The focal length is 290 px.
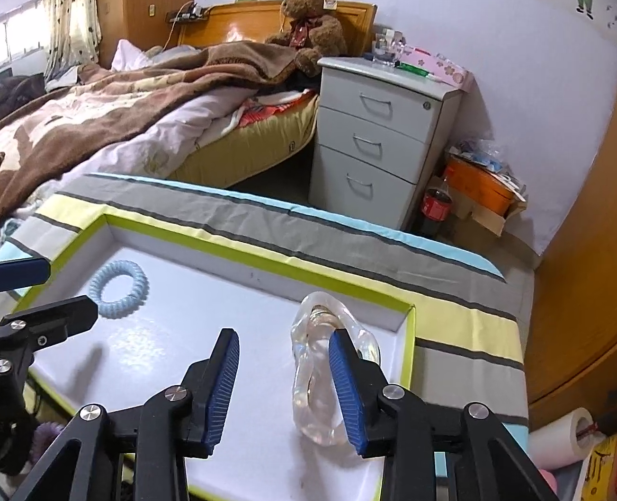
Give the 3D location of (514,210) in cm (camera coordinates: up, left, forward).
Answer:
(15.4, -76.1, 86.7)

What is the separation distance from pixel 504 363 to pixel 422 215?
0.853 meters

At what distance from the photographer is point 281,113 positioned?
850 millimetres

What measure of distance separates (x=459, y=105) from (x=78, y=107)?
4.843 feet

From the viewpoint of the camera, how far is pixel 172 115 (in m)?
0.593

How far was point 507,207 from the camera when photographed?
891 mm

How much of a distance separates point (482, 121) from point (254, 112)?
35.12 inches

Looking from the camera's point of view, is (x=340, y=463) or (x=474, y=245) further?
(x=474, y=245)

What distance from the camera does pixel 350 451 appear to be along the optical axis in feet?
0.470

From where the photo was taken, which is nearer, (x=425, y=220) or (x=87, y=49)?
(x=425, y=220)

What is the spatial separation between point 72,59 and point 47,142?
82.24 inches

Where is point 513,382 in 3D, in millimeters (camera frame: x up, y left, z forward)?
(-106, -175, 181)

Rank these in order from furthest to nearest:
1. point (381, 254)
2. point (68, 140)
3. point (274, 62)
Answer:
1. point (274, 62)
2. point (68, 140)
3. point (381, 254)

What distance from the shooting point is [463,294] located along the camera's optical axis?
0.798 feet

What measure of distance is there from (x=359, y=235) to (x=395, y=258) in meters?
0.041

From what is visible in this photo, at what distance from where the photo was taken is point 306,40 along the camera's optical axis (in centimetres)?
87.1

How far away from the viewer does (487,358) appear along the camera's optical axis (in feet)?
0.645

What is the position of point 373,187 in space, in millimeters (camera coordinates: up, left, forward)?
(213, -221, 947)

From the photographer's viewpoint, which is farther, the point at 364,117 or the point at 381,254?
the point at 364,117

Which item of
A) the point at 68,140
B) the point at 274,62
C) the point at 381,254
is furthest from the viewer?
the point at 274,62

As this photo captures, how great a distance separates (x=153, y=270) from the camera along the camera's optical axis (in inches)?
8.63

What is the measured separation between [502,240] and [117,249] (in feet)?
4.603

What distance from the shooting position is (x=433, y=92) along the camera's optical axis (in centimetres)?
65.2
